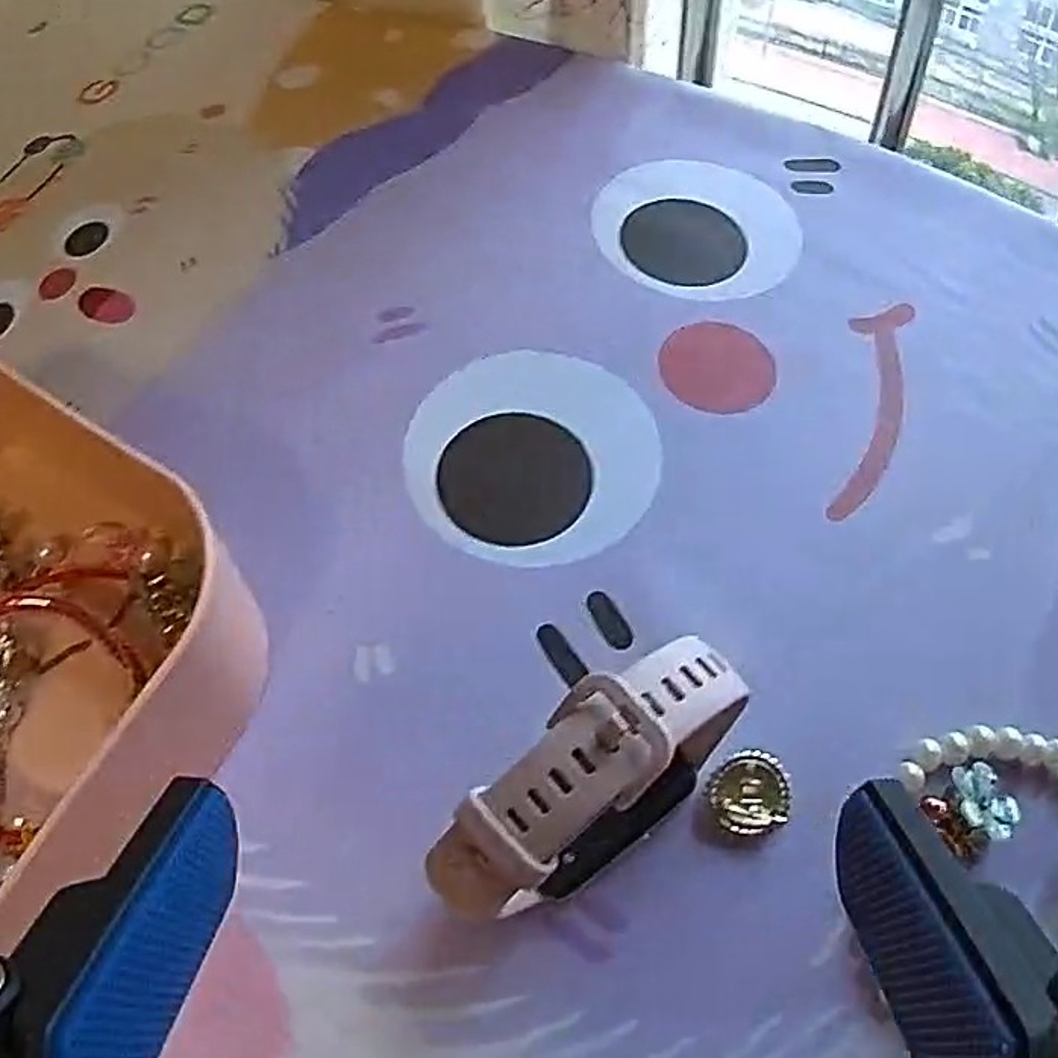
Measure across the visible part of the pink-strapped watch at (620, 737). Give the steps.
Actual size ≈ 6.7 cm
Endpoints: (438, 893), (719, 653)
Size in the image = √((719 − 438)² + (893 − 653)²) = 370 px
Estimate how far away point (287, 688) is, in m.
0.218
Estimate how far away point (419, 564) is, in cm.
23.2
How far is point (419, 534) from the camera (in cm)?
23.6
